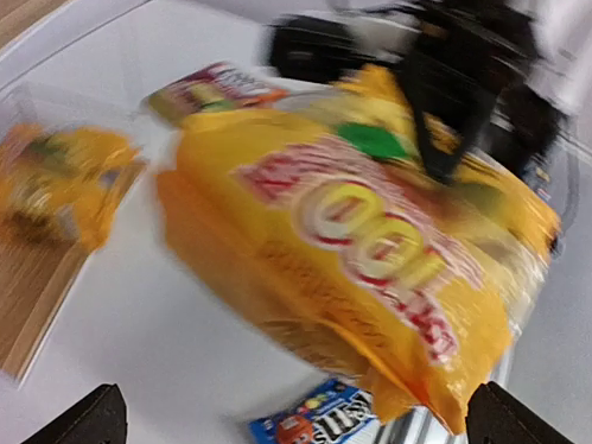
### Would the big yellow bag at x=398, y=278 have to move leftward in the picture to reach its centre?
Yes

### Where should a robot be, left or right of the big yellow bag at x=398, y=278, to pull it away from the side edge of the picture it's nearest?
Left

